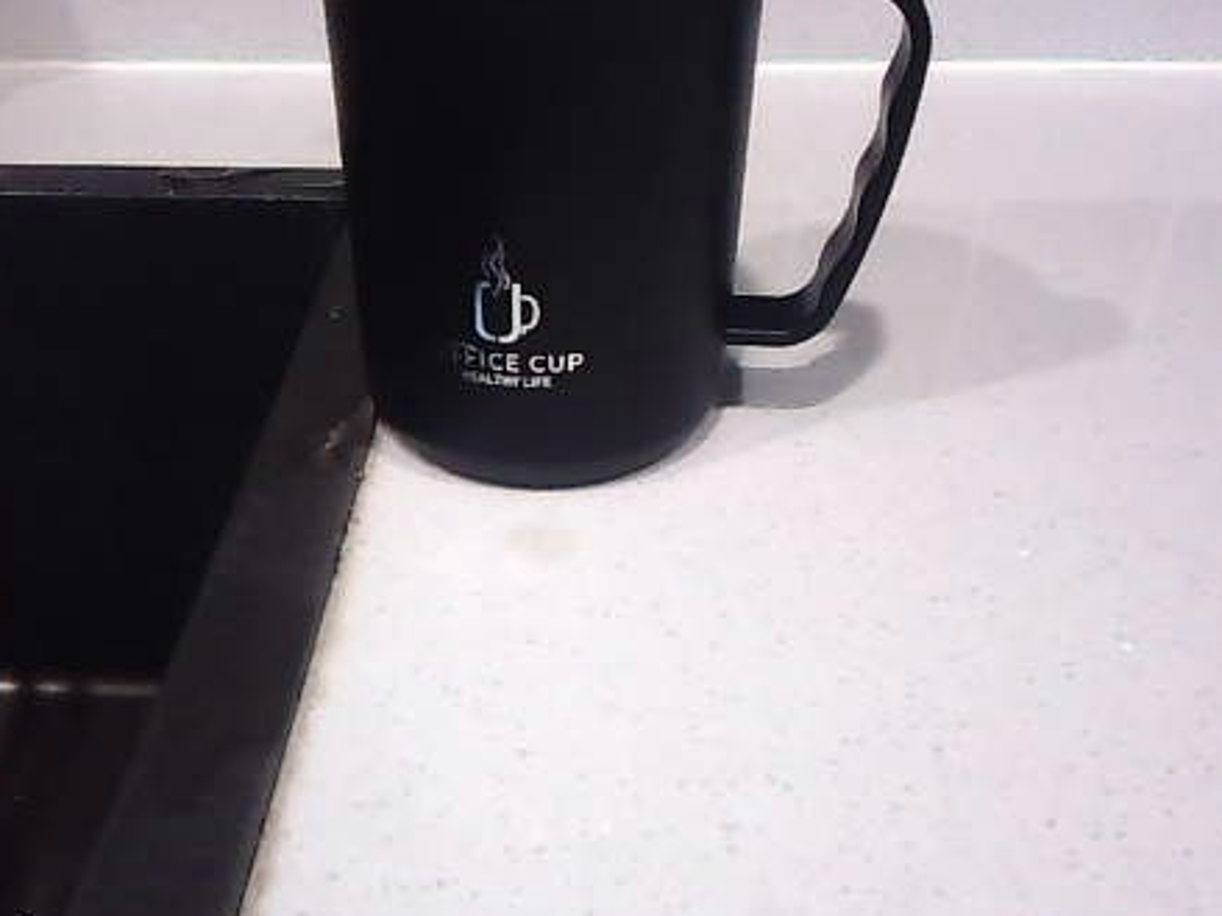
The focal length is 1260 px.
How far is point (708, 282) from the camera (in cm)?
26.3
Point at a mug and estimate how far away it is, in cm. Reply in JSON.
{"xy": [544, 84], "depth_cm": 21.9}
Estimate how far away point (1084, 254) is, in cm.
36.0
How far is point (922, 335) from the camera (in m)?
0.325
